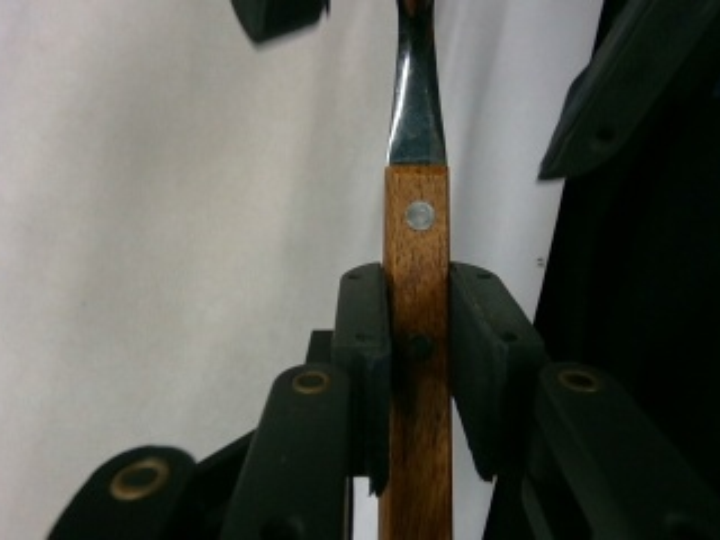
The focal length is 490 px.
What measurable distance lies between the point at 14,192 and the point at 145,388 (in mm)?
81

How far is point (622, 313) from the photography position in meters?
0.176

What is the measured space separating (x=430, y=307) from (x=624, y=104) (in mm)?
43

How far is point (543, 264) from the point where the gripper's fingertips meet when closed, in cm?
6.0

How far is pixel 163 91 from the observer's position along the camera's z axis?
168 mm

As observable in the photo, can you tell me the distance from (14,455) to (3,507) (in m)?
0.016

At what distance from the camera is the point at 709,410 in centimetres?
16.1

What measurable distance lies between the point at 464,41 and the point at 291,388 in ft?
0.470

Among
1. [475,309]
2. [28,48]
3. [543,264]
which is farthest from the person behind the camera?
[28,48]

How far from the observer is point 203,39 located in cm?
17.0

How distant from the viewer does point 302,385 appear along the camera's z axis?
64 millimetres

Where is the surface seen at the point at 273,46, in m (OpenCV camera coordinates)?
(-0.029, -0.077, 0.168)

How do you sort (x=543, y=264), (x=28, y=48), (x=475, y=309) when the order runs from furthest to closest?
(x=28, y=48)
(x=543, y=264)
(x=475, y=309)

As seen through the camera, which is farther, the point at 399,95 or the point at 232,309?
the point at 232,309

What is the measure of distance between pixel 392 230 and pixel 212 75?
116 mm

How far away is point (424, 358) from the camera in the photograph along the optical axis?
0.273 ft

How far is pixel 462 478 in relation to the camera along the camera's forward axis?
0.477 feet

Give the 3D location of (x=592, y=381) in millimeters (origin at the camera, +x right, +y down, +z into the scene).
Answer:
(30, 14, 61)

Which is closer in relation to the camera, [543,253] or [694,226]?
[543,253]

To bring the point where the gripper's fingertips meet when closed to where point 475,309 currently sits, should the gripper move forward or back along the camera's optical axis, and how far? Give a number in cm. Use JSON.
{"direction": "back", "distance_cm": 3.8}

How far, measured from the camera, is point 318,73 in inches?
6.52

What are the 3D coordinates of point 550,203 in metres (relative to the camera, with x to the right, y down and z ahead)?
(0.061, -0.021, 0.155)

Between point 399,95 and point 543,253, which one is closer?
point 399,95

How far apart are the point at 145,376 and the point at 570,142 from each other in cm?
14.1

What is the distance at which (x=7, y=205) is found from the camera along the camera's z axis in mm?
167

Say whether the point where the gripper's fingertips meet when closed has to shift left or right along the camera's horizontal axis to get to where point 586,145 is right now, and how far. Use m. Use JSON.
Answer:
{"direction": "right", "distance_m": 0.022}

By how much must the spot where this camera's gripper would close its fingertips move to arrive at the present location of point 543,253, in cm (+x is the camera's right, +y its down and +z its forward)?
(4.5, -1.3, 4.0)
